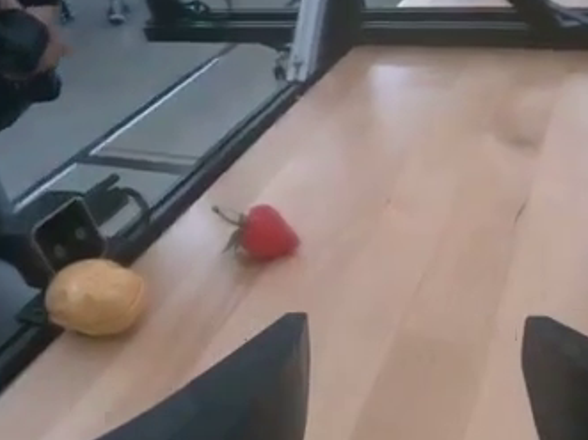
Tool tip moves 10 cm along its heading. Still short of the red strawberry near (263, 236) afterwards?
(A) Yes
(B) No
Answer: A
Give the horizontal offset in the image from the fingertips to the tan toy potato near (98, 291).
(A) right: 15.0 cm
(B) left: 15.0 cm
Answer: B
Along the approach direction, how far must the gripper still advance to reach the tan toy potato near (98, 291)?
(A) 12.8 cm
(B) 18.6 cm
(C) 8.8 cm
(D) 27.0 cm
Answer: B
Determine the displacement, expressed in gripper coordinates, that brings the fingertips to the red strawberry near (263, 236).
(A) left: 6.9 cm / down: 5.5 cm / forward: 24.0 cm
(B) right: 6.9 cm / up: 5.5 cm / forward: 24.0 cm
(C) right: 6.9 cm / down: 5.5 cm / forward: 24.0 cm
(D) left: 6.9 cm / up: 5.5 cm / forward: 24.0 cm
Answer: A
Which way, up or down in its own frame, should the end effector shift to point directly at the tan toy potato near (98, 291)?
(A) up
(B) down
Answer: B
